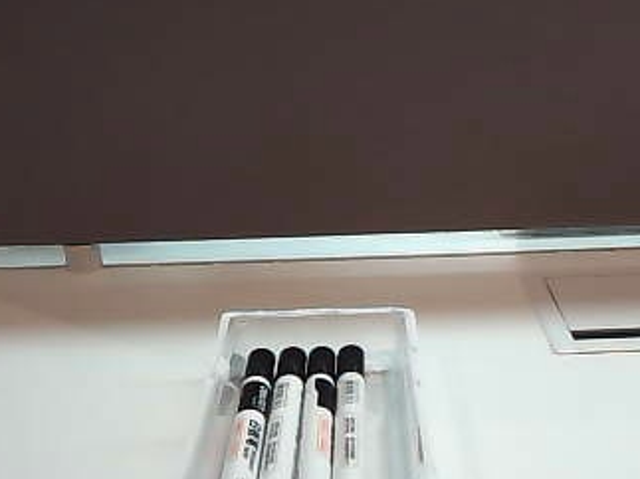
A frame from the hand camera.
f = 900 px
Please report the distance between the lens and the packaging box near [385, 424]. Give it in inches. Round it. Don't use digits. seventeen inches
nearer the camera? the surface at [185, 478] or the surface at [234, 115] the surface at [185, 478]
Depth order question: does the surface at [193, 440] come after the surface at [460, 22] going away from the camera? nope
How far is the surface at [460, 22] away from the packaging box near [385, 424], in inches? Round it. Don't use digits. ten inches
